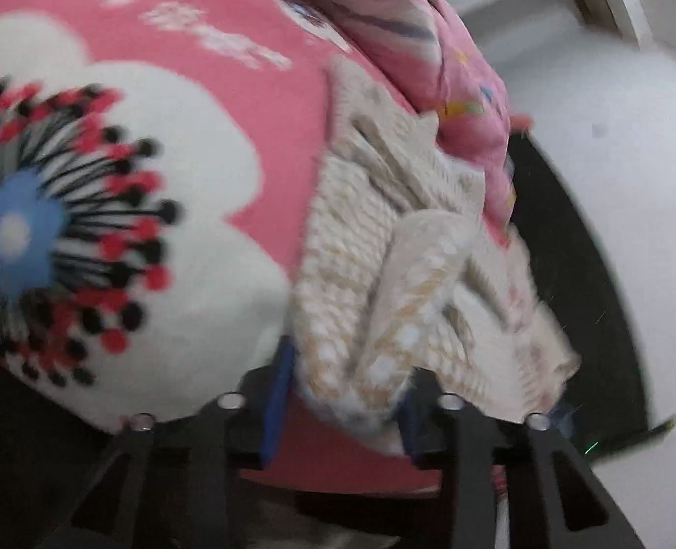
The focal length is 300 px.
1. Quick one: depth of the pink padded jacket seen at (x=432, y=40)? Answer in meters.
0.553 metres
2. How far is the pink fleece blanket seen at (x=246, y=104) from where the picture was taken? Answer in meters.
0.156 metres
3. How far into the scene is the spot at (x=184, y=59), counting from the camera? Answer in meters.
0.125 metres
4. The spot at (x=521, y=123) vs the spot at (x=281, y=391): how much deeper into the scene is the first? Answer in meters.
1.333 metres
5. How long would a straight line from the pink fleece blanket seen at (x=246, y=104) to the pink padded jacket seen at (x=432, y=40) be? Answer in meters.
0.683 metres
6. The spot at (x=270, y=185) and the spot at (x=365, y=44): how much farther off is the second one? Answer in meters.
0.426 metres
7. Which is farther out, the spot at (x=323, y=151) or the spot at (x=542, y=344)?
the spot at (x=542, y=344)
